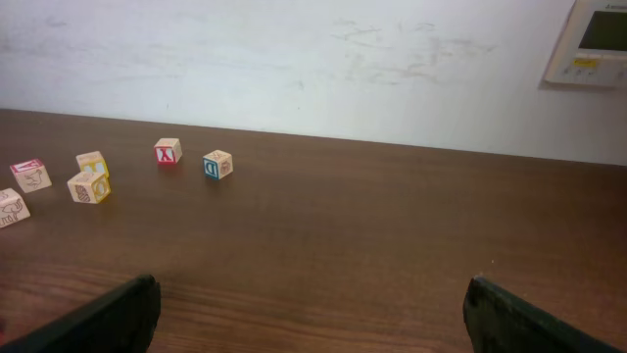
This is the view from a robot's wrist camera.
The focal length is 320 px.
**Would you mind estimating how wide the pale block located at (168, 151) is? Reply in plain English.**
Width-wise, the pale block located at (168, 151) comes in at 38 mm.

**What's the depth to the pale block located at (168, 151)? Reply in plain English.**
The depth of the pale block located at (168, 151) is 491 mm.

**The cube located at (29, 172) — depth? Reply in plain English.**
Looking through the camera, the cube located at (29, 172) is about 407 mm away.

